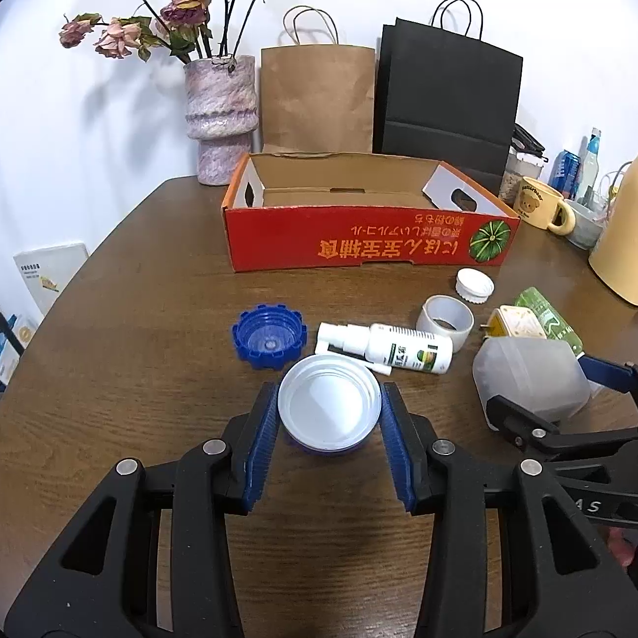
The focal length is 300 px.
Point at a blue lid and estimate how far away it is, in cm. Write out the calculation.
Position in the image: (269, 335)
Opposite edges: (232, 336), (306, 336)
Apparent span = 306 - 232 = 74 px
Real span ≈ 5.2 cm
Distance from the camera = focal length * real span / apparent span = 300 * 5.2 / 74 = 21.1 cm
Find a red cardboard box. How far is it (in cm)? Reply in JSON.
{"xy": [323, 209], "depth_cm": 25.5}
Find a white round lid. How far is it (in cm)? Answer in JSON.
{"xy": [329, 395], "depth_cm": 11.3}
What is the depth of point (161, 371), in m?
0.200
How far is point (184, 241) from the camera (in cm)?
33.9
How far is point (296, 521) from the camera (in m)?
0.134
